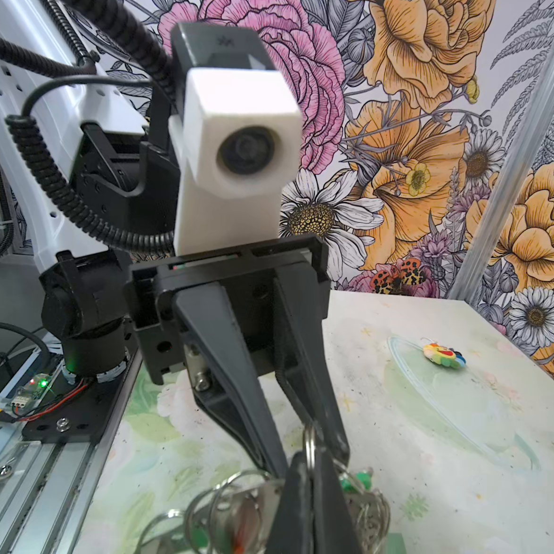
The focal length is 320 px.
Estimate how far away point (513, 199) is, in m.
0.750
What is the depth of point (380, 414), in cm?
43.4
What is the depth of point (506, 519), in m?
0.342
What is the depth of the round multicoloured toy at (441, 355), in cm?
52.4
